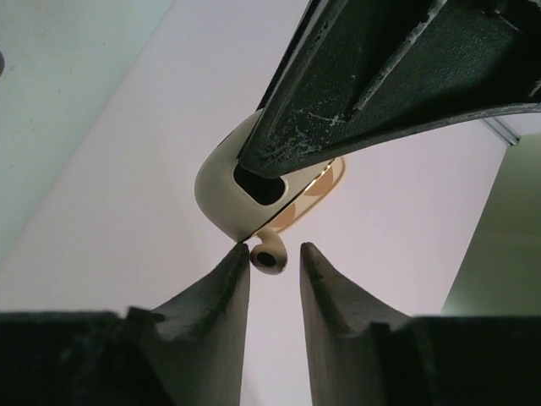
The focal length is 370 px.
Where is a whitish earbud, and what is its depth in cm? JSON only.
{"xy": [270, 257], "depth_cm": 13.8}
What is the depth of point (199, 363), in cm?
5.8
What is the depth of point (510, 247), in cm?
132.4
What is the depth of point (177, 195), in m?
0.725
